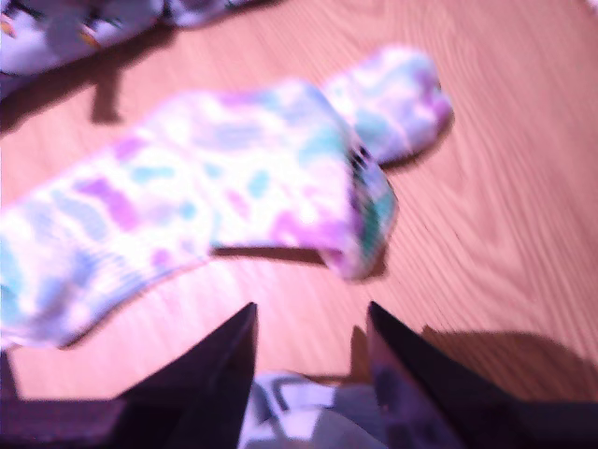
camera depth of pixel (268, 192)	0.196m
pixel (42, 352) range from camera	0.243m
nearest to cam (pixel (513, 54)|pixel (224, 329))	pixel (224, 329)
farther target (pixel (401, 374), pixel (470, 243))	pixel (470, 243)
